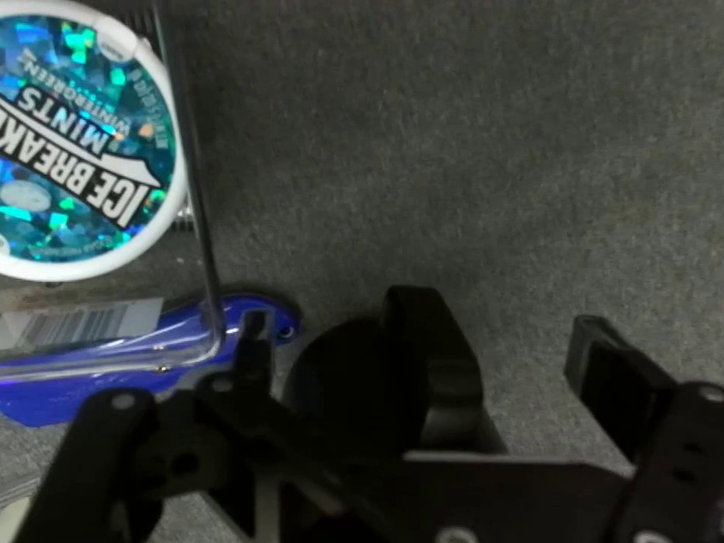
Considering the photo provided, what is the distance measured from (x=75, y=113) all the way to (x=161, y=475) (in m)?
0.103

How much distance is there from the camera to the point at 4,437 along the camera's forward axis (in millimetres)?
248

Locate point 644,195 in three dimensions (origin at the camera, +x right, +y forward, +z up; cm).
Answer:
(11.6, 23.8, 3.1)

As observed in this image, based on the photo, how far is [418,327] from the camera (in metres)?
0.180

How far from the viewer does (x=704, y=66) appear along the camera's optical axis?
21.7 cm

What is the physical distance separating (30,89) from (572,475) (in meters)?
0.158

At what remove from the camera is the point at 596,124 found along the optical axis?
0.724 ft

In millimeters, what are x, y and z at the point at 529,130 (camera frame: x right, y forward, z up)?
(64, 218, 54)

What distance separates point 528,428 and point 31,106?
0.260 m

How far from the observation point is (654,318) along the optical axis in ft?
0.882

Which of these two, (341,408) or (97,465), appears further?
(341,408)

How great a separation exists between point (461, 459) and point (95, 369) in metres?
0.108

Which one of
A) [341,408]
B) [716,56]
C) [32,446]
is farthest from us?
[32,446]

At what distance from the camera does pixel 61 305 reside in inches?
6.80

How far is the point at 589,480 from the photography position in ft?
0.310

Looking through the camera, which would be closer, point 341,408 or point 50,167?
point 50,167

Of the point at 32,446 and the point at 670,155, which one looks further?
the point at 32,446

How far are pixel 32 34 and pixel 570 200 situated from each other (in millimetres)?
199

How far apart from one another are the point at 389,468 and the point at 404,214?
15.1cm

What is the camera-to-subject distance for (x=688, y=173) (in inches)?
9.30

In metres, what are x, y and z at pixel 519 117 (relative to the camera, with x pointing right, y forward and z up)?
(0.059, 0.215, 0.058)

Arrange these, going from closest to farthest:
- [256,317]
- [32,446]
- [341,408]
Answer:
[256,317]
[341,408]
[32,446]

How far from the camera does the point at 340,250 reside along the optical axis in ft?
0.752
